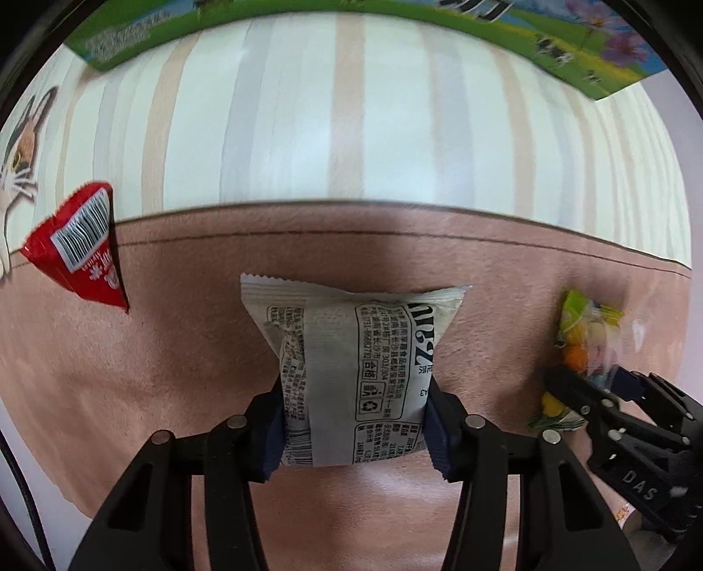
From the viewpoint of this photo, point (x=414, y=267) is ten centimetres away.
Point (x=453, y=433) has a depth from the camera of seven centimetres.
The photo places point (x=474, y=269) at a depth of eleven centimetres.
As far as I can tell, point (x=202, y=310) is ten centimetres from the camera.
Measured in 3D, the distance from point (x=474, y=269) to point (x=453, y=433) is seven centimetres.
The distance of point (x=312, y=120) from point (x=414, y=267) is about seven centimetres.
